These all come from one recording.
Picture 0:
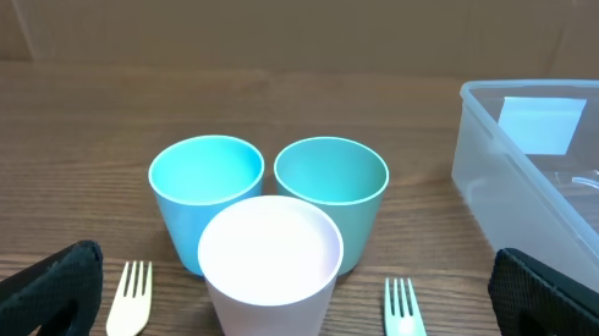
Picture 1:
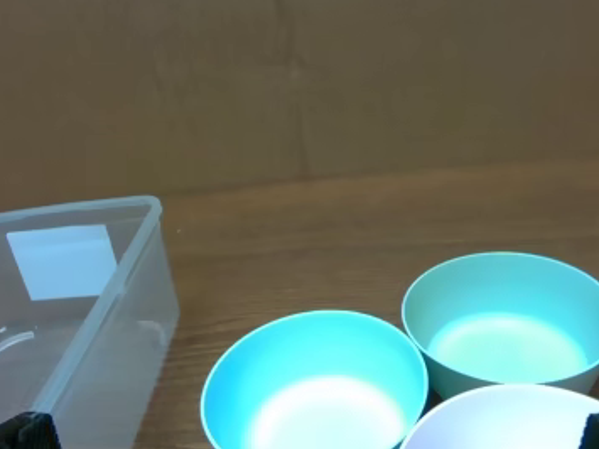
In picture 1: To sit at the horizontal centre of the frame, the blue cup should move left.
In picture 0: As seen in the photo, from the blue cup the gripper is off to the right.
